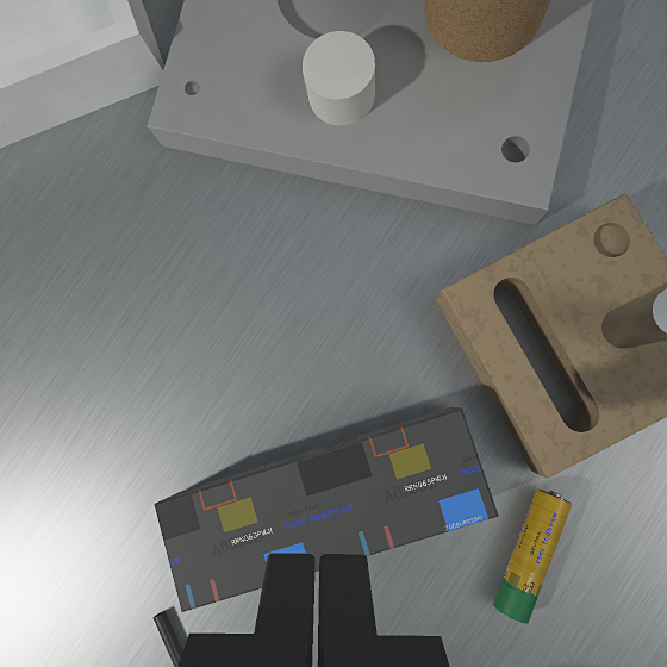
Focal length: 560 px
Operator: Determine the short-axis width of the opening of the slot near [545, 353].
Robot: 14 mm
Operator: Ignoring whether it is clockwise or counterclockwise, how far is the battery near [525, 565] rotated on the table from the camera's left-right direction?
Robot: 67°
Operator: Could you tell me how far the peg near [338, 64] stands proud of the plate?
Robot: 21 mm
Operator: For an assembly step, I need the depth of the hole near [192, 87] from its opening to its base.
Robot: 3 mm
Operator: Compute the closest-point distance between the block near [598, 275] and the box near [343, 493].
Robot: 17 mm
